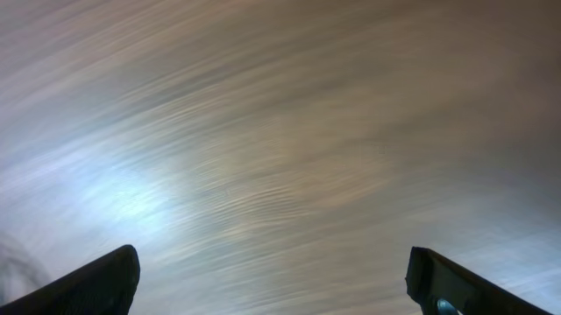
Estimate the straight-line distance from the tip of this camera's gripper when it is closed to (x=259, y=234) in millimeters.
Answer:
180

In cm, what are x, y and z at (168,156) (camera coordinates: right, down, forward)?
(-10.7, -0.1, 27.9)

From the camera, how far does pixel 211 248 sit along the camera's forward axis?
27.5cm

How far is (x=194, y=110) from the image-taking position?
27.6 cm

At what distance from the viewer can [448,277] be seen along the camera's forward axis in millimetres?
77

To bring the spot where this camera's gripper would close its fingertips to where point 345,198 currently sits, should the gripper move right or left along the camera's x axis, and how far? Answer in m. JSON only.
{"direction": "right", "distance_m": 0.063}

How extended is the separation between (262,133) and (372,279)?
168 mm

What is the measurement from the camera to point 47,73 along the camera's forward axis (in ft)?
0.96

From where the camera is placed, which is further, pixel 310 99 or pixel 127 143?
pixel 127 143

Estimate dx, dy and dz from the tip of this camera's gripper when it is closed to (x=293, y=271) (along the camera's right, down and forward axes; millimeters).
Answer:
(15, 73, 172)

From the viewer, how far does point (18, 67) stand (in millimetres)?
297

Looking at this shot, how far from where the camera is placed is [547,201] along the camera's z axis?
0.792ft

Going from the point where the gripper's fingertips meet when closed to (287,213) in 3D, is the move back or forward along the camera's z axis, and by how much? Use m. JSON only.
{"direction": "forward", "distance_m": 0.172}

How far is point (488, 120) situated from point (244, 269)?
25.9cm

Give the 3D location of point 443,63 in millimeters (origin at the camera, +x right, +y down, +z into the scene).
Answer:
(146, -83, 250)

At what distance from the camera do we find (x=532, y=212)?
9.56 inches

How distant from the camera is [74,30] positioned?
0.29 metres

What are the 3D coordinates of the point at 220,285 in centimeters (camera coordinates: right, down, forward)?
(-5.6, 12.5, 27.5)

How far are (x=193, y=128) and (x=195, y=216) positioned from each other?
0.09 metres

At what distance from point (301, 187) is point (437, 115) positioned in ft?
0.45

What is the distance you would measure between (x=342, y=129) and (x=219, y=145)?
4.58 inches

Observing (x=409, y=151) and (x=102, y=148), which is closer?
(x=409, y=151)

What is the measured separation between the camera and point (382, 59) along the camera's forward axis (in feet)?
0.84

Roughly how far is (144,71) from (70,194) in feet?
0.49

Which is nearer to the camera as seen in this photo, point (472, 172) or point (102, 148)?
point (472, 172)
